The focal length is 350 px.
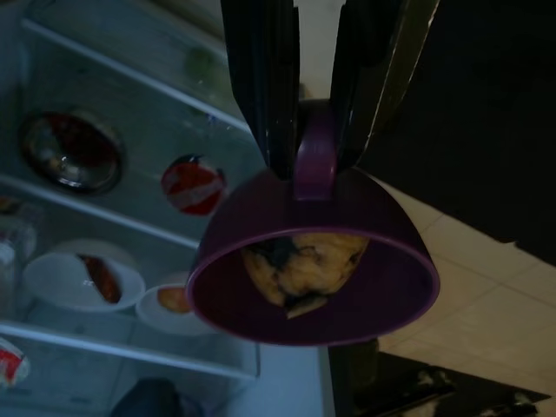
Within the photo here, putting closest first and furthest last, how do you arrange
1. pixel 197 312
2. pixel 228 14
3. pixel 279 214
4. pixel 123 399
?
pixel 228 14
pixel 279 214
pixel 197 312
pixel 123 399

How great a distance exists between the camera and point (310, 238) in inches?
4.82

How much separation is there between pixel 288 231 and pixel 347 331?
8.7cm

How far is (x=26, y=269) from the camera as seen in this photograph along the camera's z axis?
0.368 m

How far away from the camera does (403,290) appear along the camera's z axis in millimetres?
142

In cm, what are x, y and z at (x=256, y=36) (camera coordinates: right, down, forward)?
(-0.4, -3.4, 6.6)

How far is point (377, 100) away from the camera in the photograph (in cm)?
7.2

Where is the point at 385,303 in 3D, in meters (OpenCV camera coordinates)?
(0.048, 0.039, 0.150)

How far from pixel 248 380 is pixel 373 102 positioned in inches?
16.48

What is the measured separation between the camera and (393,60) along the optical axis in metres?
0.066

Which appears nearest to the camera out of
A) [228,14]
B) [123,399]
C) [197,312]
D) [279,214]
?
[228,14]

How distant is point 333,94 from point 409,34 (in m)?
0.024

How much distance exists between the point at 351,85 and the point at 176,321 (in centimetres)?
45.1

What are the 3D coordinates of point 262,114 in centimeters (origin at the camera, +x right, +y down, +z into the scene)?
(-0.3, -2.3, 7.8)

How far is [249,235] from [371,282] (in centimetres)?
8.4

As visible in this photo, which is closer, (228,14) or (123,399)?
(228,14)

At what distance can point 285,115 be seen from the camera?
7.7 centimetres

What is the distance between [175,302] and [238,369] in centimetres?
12.5

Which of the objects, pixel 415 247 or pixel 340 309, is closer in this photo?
pixel 415 247

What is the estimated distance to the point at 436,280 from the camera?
11.3 centimetres

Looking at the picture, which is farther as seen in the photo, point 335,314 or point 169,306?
point 169,306

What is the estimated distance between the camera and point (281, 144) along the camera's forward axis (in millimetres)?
85

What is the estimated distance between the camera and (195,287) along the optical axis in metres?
0.128
